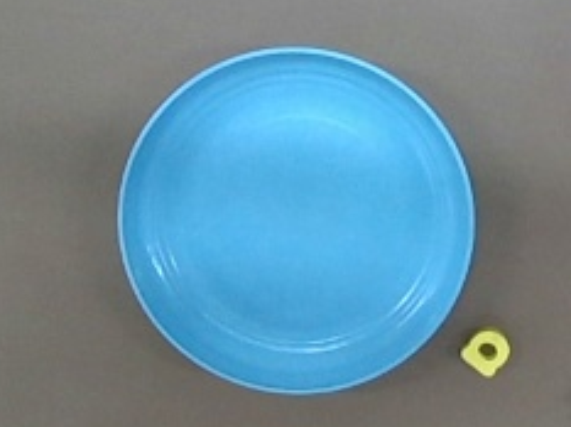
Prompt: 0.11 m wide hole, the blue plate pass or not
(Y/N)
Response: N

